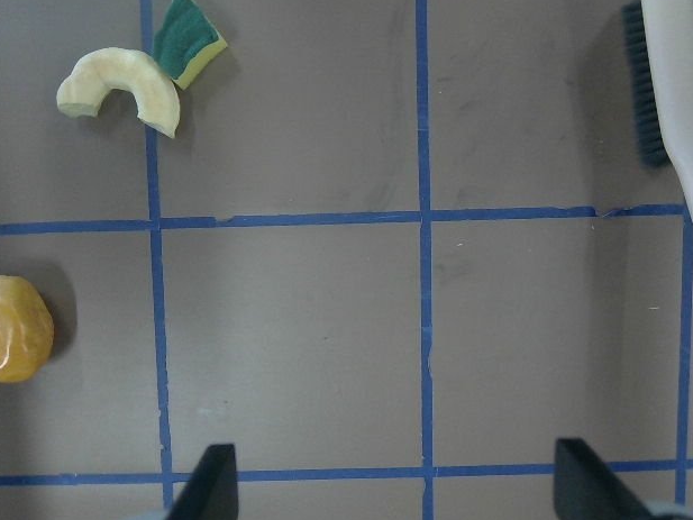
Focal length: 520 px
Where along the depth axis is the spot at 644,376, counting from the camera (metres)?
=> 0.473 metres
Where along the depth axis is the spot at 377,403, counting from the camera (metres)?
=> 0.483 metres
Where along the depth axis is the spot at 281,492, counting from the camera (metres)?
=> 0.491 metres
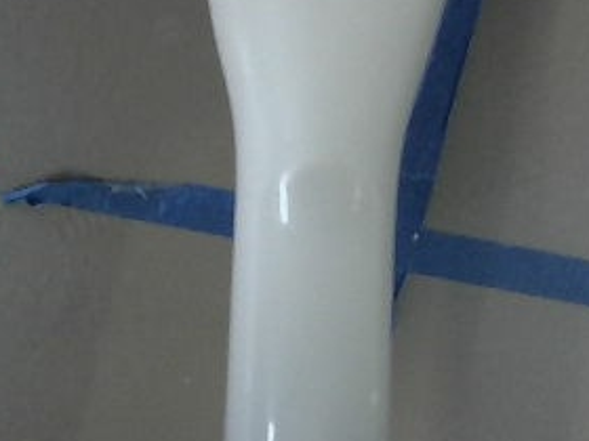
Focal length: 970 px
Where along the depth axis is the spot at 51,225, counting from the camera (metres)?
=> 0.194 metres
Where along the depth axis is the spot at 95,15, counting from the camera (metres)?
=> 0.182 metres
Where along the depth axis is the spot at 303,175, counting from the camera (metres)?
=> 0.133 metres
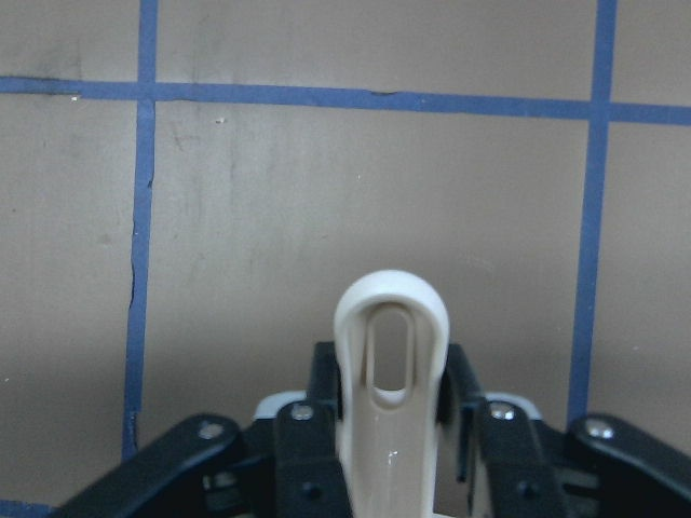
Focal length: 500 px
Where along the depth axis is the spot at 385,294, counting from the camera (metres)?
=> 0.135 metres
Where along the depth axis is the spot at 53,207, counting from the camera (metres)?
=> 0.279 metres
Where along the depth axis is the spot at 208,427, counting from the camera (metres)?
=> 0.102 metres
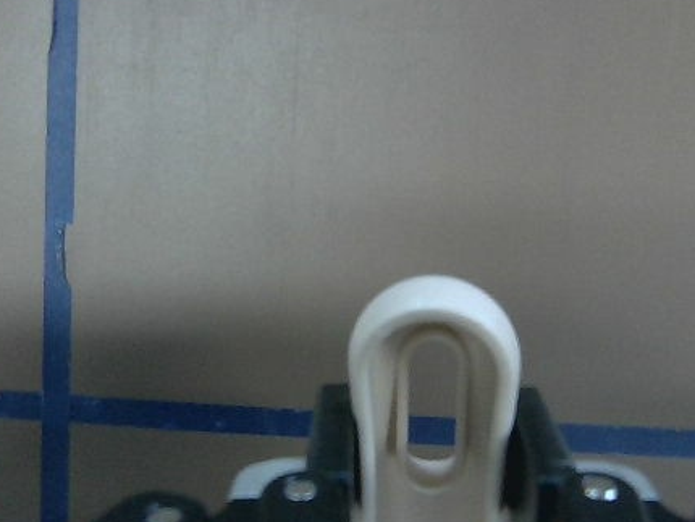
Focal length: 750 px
Where along the depth axis is the spot at 419,480, counting from the camera (metres)?
=> 0.156 metres
Where along the depth axis is the spot at 301,57, counting from the camera (metres)?
=> 0.248 metres
Where along the depth axis is the spot at 618,338, counting from the camera (metres)?
=> 0.243 metres
